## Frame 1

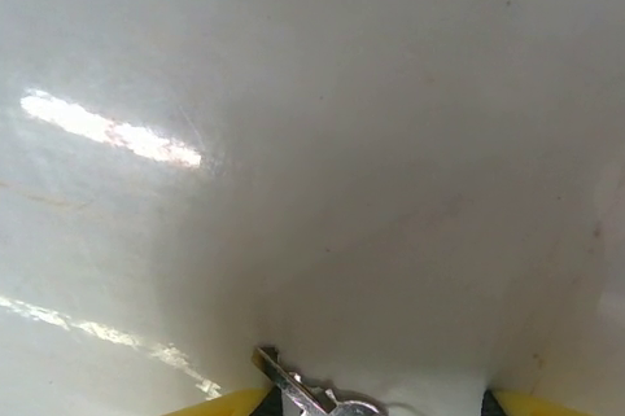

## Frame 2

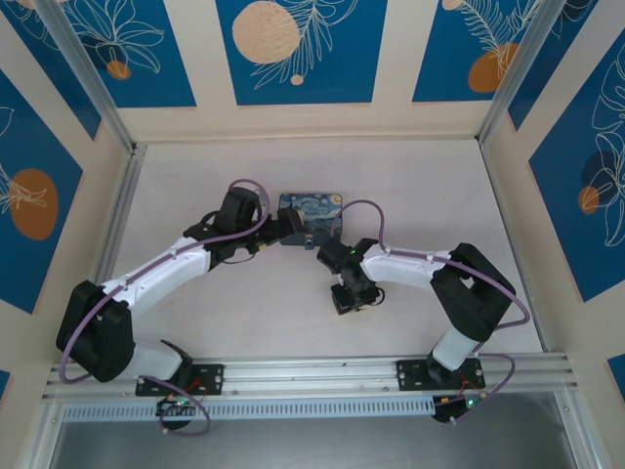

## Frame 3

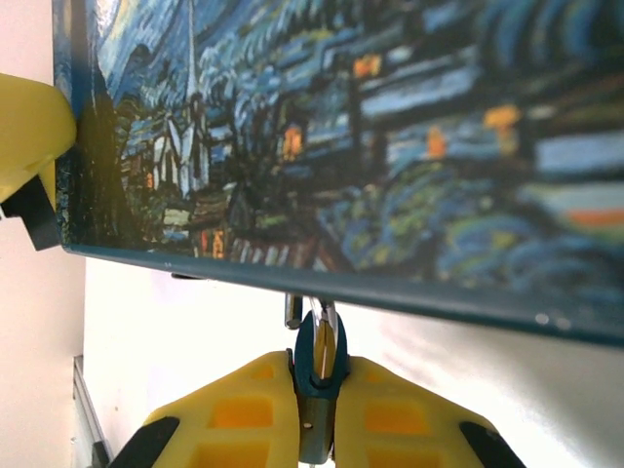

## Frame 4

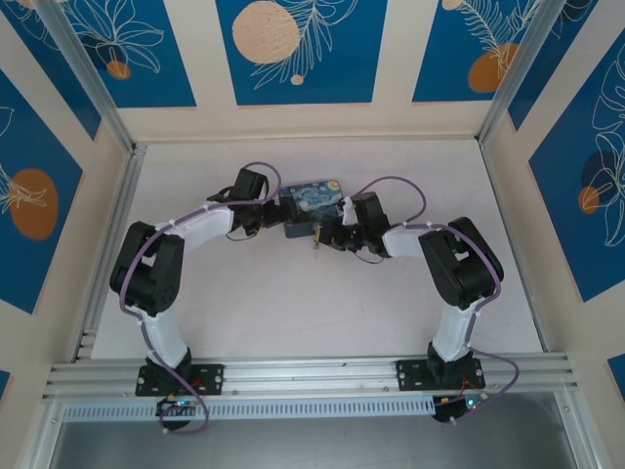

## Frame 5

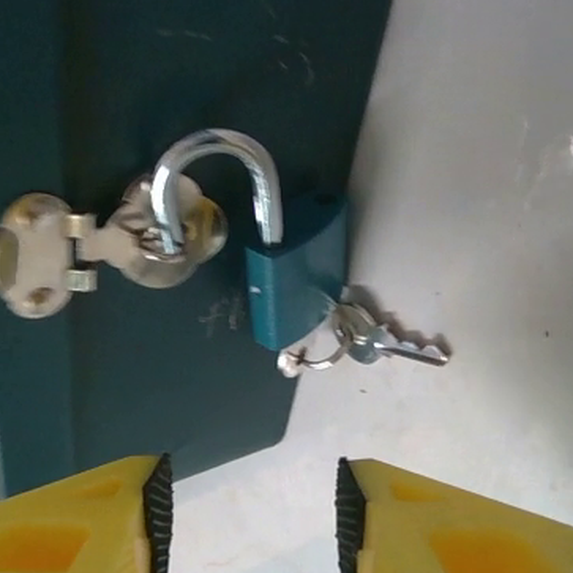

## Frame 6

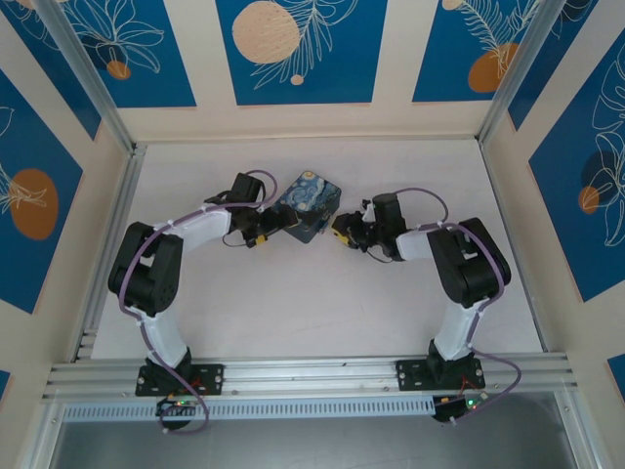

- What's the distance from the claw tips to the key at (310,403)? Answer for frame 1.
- roughly 13mm
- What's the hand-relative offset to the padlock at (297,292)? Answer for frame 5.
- right 8mm, up 13mm and forward 37mm
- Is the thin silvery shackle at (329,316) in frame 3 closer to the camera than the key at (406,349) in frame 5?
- yes
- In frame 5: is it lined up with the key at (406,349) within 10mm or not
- no
